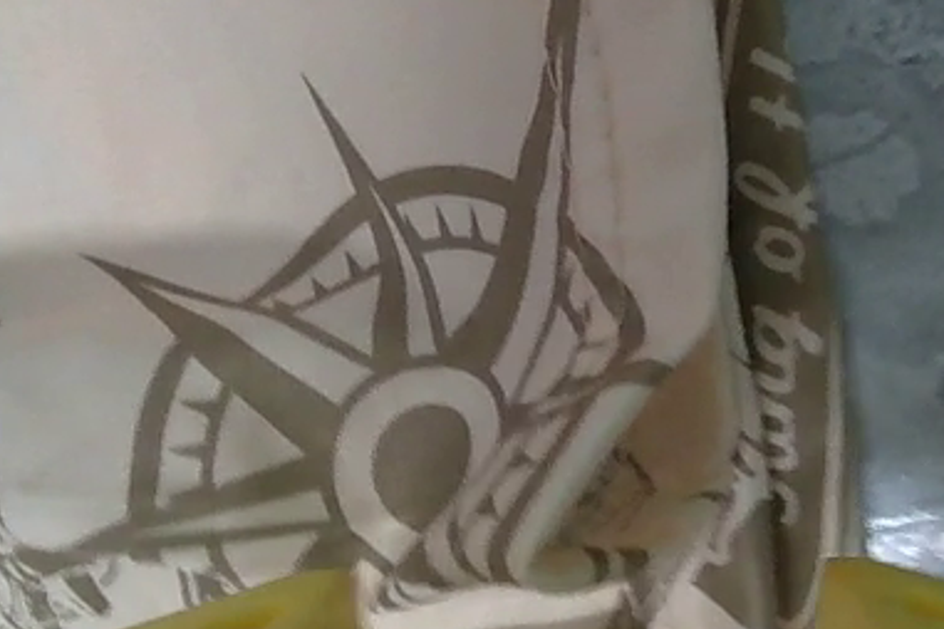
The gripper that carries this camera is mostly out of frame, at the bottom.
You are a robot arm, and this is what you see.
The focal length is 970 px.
Q: Sideways distance, fingertips to the tan cloth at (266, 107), in m? Reply in plain English.
A: Best guess: 0.039 m left.
Q: Can you tell how far the tan cloth is from the camera, in m? Reply in plain English.
A: The depth is 0.118 m.
